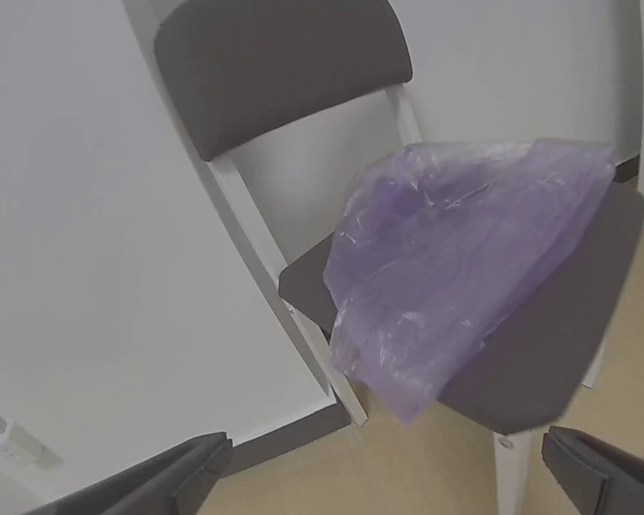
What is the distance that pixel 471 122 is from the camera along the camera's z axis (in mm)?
789

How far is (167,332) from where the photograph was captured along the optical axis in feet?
1.738

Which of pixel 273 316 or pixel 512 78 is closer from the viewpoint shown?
pixel 273 316

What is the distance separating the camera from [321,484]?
2.039ft

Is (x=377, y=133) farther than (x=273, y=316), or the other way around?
(x=377, y=133)

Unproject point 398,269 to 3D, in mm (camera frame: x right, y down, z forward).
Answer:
(67, 11, 299)

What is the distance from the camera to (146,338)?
526mm

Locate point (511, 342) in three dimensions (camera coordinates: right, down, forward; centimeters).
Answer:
(15.2, 6.9, 24.7)

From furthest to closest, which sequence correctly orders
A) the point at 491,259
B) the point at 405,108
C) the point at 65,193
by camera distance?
1. the point at 405,108
2. the point at 65,193
3. the point at 491,259

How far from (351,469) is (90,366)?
520 millimetres

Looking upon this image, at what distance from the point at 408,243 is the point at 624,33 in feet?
3.964

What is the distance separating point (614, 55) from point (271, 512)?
1580mm

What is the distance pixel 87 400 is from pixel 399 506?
59.7cm

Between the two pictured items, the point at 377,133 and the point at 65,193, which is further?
the point at 377,133

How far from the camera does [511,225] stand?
0.974 feet

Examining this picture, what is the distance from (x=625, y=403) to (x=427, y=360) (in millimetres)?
609

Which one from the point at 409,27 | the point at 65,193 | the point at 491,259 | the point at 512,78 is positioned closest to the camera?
the point at 491,259

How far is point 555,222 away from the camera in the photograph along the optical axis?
28.9cm

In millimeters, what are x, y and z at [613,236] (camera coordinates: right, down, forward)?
(313, -25, 292)

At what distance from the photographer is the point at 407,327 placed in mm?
238

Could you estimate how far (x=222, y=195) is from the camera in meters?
0.465

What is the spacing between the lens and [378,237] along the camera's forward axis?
14.32 inches

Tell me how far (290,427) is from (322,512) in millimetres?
181
